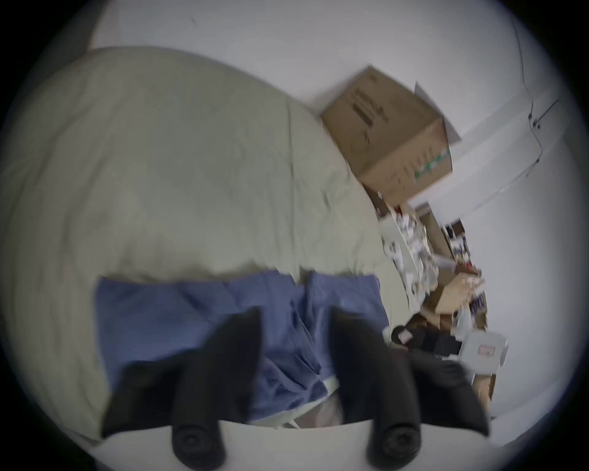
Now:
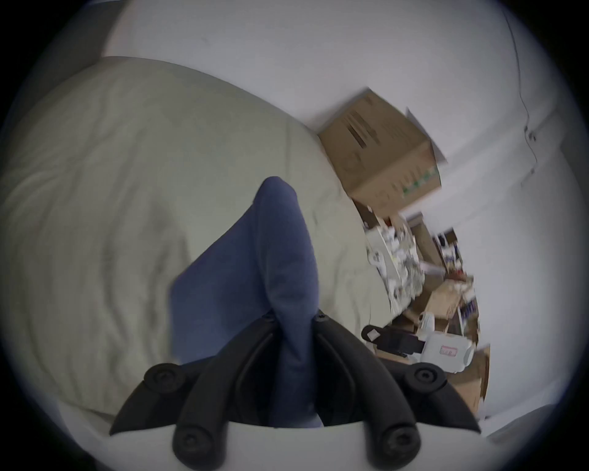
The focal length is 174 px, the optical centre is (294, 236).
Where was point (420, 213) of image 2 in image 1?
[426, 203]
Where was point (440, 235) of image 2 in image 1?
[447, 226]
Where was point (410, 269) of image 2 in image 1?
[425, 261]
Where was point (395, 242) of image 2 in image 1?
[409, 231]
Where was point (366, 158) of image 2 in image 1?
[375, 139]
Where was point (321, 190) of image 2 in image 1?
[330, 171]
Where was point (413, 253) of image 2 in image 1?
[425, 244]
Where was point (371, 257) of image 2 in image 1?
[387, 248]
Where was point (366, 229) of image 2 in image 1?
[379, 217]
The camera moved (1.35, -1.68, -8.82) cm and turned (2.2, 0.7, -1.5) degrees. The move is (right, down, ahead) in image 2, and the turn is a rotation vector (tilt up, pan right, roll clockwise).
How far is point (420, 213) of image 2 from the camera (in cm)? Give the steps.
Same point in image 1: (426, 203)
Lens distortion: too large to triangulate
Estimated depth ≈ 231.9 cm
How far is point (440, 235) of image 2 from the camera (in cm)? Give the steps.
Same point in image 1: (447, 226)
Lens distortion: too large to triangulate
Estimated depth ≈ 196.1 cm
